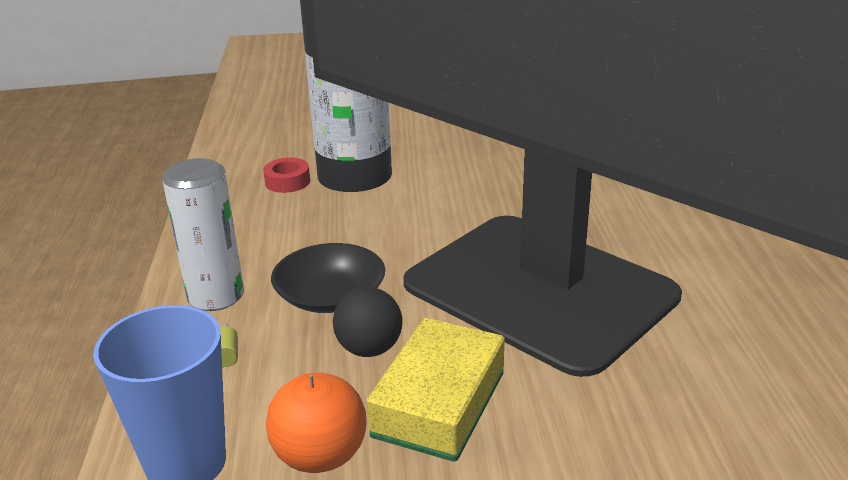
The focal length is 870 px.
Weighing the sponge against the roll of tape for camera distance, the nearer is the sponge.
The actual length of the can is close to 139 mm.
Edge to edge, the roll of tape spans 51 mm.
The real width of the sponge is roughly 77 mm.
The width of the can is 50 mm.
